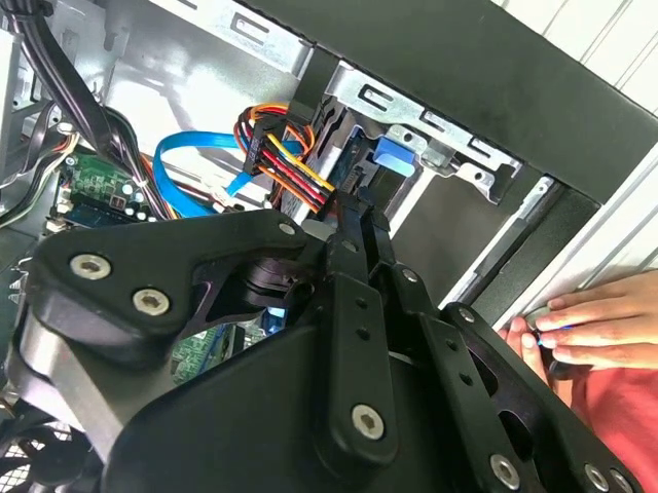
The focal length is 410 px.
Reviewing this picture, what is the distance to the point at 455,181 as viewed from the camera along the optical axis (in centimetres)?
25.8

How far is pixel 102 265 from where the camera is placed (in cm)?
7.0

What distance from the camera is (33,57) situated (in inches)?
6.40

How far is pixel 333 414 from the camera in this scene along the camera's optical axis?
6.2cm

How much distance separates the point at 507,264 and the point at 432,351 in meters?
0.11

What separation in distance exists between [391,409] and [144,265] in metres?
0.05

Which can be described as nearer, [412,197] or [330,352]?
[330,352]

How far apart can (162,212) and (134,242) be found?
203 millimetres

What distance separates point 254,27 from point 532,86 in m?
0.10

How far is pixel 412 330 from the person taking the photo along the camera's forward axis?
10.2 centimetres

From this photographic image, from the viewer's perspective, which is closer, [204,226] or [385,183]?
[204,226]

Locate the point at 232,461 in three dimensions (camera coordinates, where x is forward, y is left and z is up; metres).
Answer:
(0.056, 0.013, -0.030)

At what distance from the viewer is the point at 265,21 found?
12.7cm

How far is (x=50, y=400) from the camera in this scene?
0.07 metres

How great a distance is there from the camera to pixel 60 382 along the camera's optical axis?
6.9cm

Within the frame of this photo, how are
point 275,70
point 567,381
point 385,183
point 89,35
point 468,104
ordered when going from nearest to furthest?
point 468,104 < point 385,183 < point 89,35 < point 275,70 < point 567,381

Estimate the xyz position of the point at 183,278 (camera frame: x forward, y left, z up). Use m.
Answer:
(0.077, 0.027, -0.006)

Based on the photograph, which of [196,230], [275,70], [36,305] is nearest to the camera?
[36,305]

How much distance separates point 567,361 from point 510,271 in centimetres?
27.9

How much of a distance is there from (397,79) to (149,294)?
107 mm

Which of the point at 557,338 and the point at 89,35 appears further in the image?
the point at 557,338

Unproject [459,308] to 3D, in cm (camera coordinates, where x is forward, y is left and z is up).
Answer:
(12.2, -4.0, -1.9)

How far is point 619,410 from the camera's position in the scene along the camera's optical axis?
22.85 inches
